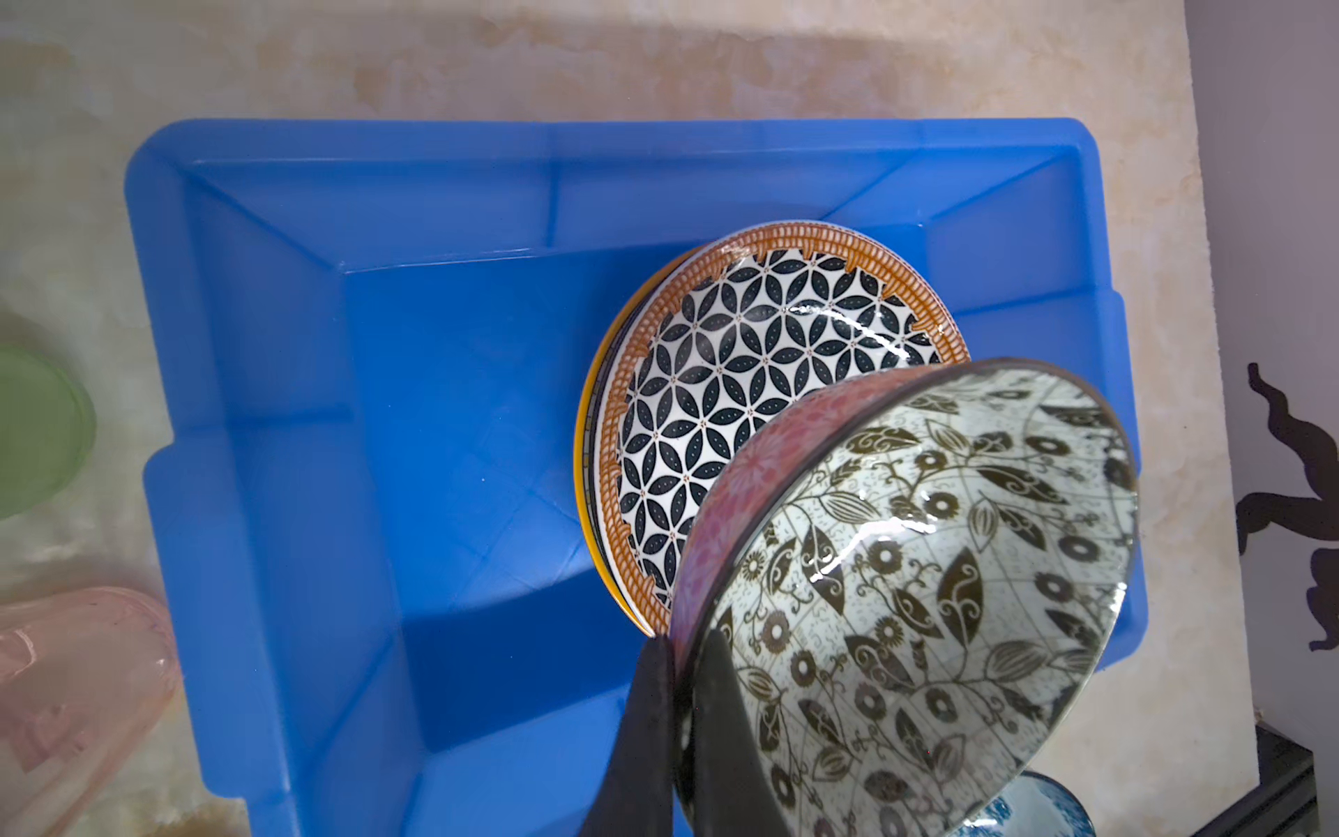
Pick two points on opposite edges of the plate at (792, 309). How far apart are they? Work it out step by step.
Real span ≈ 18.4 cm
Opposite edges: (591, 518), (890, 249)
Span in pixels = √((890 − 591)² + (518 − 249)²) = 402 px
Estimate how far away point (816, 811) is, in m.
0.12
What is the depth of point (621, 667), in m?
0.25
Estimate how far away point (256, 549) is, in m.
0.13
